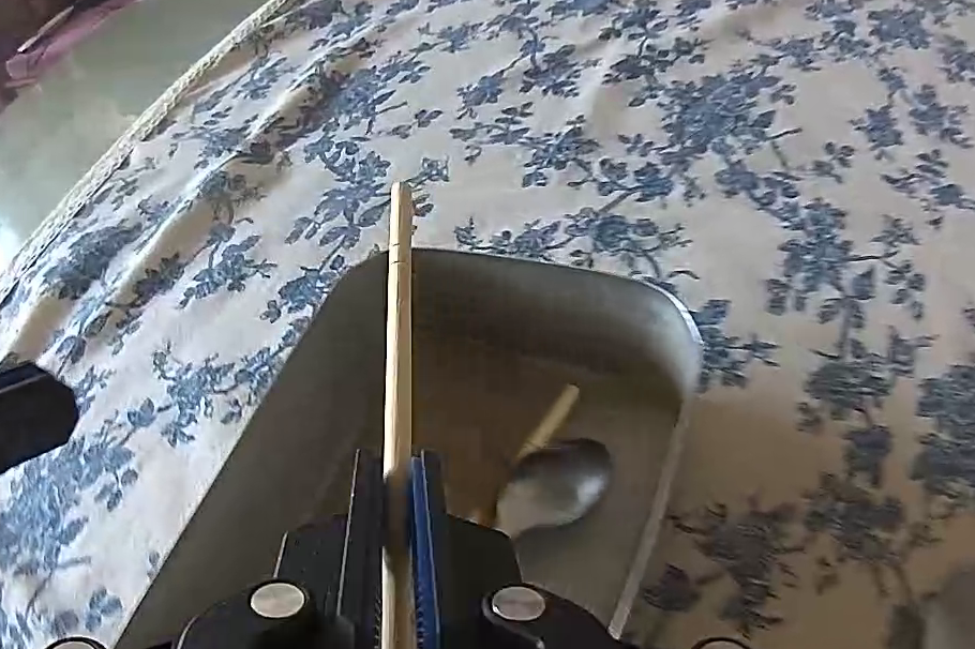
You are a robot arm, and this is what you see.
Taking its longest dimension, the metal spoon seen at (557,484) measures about 4.0 centimetres.
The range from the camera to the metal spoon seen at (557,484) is 20.9 centimetres.
